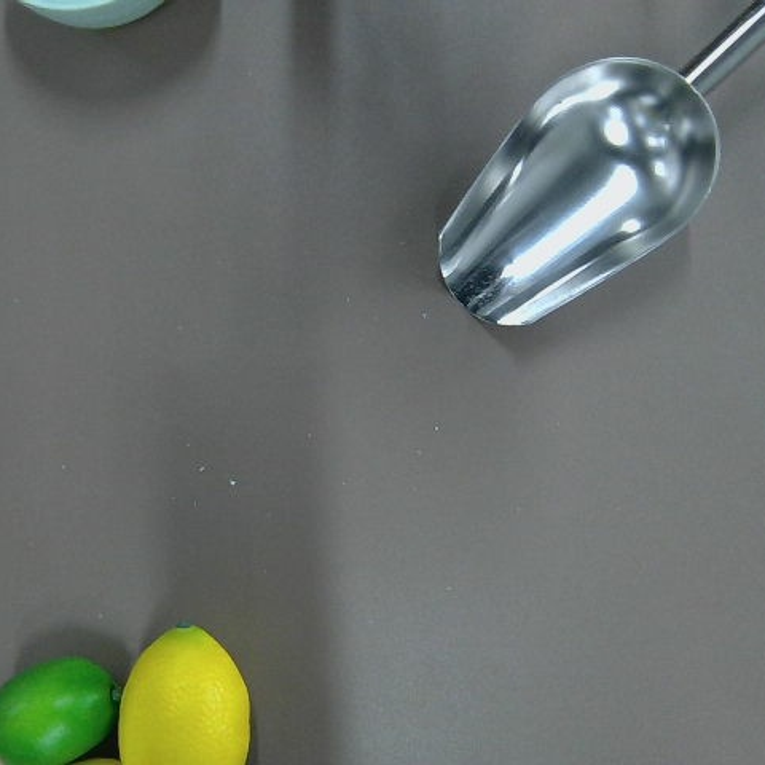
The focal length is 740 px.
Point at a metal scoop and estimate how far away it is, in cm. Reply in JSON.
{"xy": [608, 168], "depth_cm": 38.1}
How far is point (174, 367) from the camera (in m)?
0.43
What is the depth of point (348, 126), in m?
0.43
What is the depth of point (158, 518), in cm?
42.4
